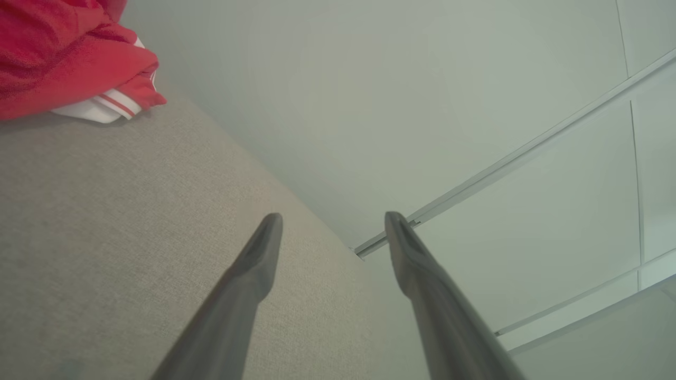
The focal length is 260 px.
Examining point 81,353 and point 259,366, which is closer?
point 81,353

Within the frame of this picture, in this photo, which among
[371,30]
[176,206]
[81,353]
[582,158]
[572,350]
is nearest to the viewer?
[81,353]

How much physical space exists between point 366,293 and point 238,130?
0.560 metres

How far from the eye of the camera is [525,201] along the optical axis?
0.935 m

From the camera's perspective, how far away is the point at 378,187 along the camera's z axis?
2.861 feet

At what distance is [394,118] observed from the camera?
751mm

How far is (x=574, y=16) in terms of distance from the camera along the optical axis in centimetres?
63.1

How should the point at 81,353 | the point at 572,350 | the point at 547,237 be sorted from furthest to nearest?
the point at 572,350 → the point at 547,237 → the point at 81,353

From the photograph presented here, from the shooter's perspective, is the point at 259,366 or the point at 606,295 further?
the point at 606,295

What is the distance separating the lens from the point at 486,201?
0.931 metres

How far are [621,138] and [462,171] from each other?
1.818 feet

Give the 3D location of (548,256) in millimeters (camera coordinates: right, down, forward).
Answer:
(912, 237, 1098)

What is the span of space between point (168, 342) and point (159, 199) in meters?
0.126

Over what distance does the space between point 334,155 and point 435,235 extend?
0.519 metres

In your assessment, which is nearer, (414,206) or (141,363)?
(141,363)

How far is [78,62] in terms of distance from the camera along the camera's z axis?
7.36 inches

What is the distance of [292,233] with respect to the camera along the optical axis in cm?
40.6

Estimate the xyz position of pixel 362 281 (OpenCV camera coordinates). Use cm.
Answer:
(4.9, 16.3, 53.2)

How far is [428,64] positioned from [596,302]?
4.347 ft

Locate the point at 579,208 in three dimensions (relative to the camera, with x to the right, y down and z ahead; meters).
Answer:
(0.929, 0.026, 0.971)

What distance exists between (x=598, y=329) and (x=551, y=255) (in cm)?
43.6

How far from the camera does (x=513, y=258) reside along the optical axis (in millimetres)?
1098

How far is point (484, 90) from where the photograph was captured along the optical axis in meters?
0.725
